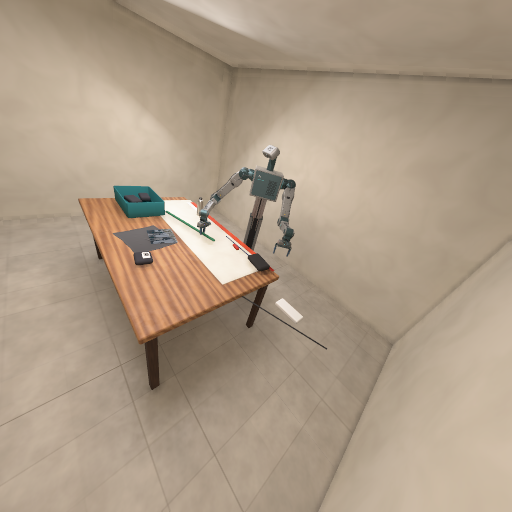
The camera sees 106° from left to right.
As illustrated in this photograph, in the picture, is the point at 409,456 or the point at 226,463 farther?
the point at 226,463

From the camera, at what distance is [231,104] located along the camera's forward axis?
11.432 ft

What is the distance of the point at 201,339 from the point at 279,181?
1.720 metres

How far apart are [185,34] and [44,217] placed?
10.338 feet

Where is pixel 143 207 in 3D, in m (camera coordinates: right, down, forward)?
(-1.135, -0.489, 1.926)

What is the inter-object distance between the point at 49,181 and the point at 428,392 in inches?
173.22

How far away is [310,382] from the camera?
5.806ft

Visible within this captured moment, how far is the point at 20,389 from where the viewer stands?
1258 millimetres

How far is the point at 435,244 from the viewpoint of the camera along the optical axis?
75.87 inches

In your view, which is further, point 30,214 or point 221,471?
point 30,214

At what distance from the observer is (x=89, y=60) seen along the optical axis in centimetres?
225.0

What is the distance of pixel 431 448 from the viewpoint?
76.7 cm

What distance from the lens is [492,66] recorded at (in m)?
1.353

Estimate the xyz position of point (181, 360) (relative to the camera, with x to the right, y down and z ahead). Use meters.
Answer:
(-0.643, 0.902, 1.648)

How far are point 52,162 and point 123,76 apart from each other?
1.458 m

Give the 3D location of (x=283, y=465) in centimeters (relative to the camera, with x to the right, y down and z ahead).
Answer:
(18.4, 139.9, 127.5)

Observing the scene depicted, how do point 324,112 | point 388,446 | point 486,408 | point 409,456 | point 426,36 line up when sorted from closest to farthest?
point 486,408, point 409,456, point 388,446, point 426,36, point 324,112

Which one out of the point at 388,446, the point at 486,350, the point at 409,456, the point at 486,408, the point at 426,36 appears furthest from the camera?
the point at 426,36

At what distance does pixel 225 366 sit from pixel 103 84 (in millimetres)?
3641

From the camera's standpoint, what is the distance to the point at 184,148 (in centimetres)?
345.6

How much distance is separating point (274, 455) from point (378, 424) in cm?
73.3

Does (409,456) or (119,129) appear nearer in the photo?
(409,456)

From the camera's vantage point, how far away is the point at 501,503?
1.541ft
